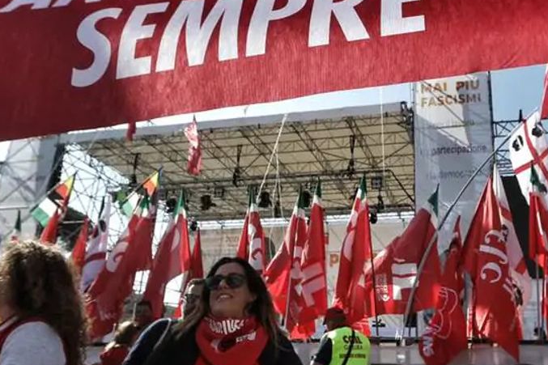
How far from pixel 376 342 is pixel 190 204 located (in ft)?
66.2

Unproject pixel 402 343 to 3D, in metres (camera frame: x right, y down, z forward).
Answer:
(1.37, 1.72, 7.24)

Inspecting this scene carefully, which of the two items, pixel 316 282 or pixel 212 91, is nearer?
pixel 212 91

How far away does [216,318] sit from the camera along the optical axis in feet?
7.82

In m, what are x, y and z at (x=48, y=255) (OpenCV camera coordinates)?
(-0.76, 0.24, 2.19)

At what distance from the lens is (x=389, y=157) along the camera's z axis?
21723 mm

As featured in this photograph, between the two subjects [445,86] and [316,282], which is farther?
[445,86]

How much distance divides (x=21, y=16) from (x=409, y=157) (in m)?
20.4

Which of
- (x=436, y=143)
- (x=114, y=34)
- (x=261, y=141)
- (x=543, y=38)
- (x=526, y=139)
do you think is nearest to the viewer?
(x=543, y=38)

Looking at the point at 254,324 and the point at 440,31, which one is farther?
the point at 254,324

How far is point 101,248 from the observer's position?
10.2 metres

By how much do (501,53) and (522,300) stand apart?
22.8 feet

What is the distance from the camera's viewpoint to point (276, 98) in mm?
2010

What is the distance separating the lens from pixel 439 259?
918 centimetres

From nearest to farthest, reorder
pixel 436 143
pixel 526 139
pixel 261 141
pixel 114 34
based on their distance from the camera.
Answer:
pixel 114 34 < pixel 526 139 < pixel 436 143 < pixel 261 141

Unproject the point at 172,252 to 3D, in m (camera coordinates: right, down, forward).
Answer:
(-1.53, 1.05, 9.99)

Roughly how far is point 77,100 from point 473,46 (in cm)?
125

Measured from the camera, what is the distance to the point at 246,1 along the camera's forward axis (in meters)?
2.17

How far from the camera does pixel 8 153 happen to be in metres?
20.9

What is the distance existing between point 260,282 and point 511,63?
1228 millimetres

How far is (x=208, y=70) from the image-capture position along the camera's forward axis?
83.0 inches

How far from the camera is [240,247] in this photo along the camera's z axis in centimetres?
1007

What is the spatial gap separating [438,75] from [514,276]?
674cm
